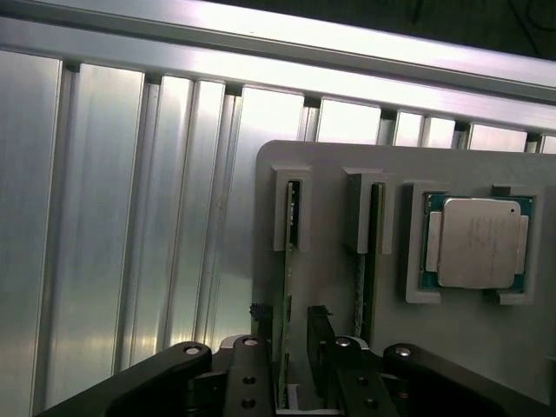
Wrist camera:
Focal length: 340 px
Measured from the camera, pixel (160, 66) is 6.6 inches away.
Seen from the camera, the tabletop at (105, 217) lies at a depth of 6.8 inches.
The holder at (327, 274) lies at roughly 6.7 inches from the camera.
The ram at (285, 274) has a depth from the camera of 6.0 inches.
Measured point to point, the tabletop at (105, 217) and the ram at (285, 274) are 3.8 inches apart.
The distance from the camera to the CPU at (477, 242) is 6.3 inches.
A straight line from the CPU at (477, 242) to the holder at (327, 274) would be 2.8 inches long.
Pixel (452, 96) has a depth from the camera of 6.9 inches.
